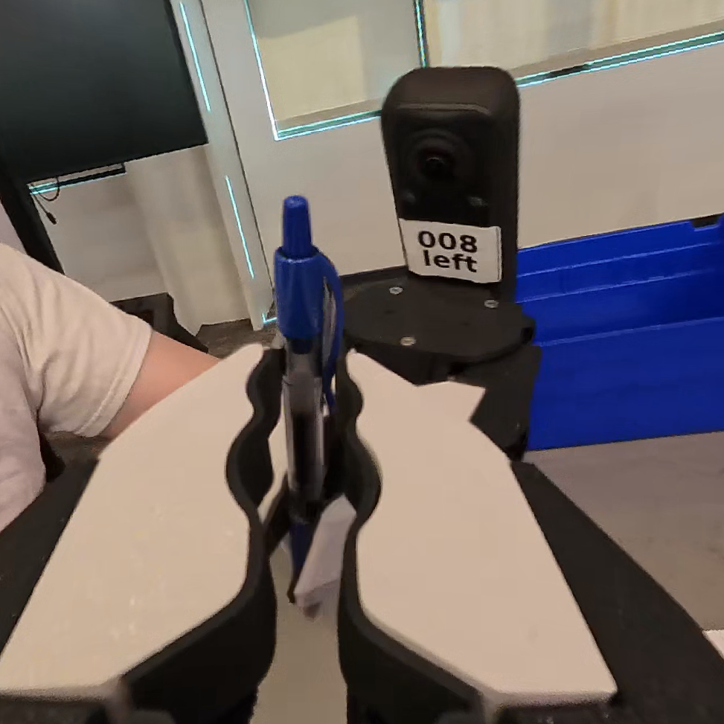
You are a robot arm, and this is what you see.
How much is the distance from the grey table located at column 715, row 503 to the spot at column 367, row 118? 2.66 m
How much is the distance from the spot at column 513, row 63 to the spot at column 567, row 177? 0.54 m
How much is the distance from the spot at column 562, row 72 to the spot at column 607, row 502? 2.73 m
How much is the distance from the spot at column 141, row 91 to the spot at column 399, row 58? 1.52 m
Depth to the grey table located at column 715, row 503, please. 0.41 m
I need to know: is the spot at column 141, row 91 nearer the camera than the spot at column 513, row 63 is? (yes/no) Yes
Checking: how far is the spot at column 562, row 72 from my camera right now? 2.73 m
Okay, the spot at column 607, row 502 versus the spot at column 399, row 58: which one's closer to the camera? The spot at column 607, row 502
